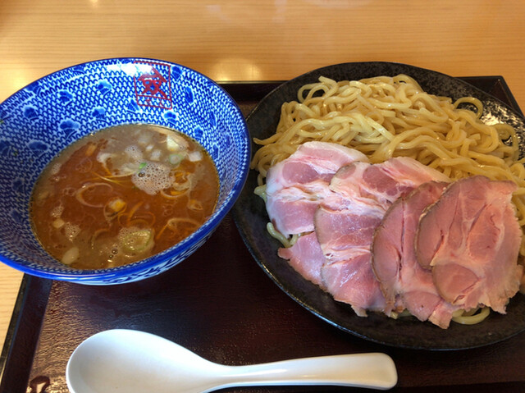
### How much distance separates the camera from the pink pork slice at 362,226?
~0.337 m

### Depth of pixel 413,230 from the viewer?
~0.322 m

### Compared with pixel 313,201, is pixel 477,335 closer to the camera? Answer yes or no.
Yes

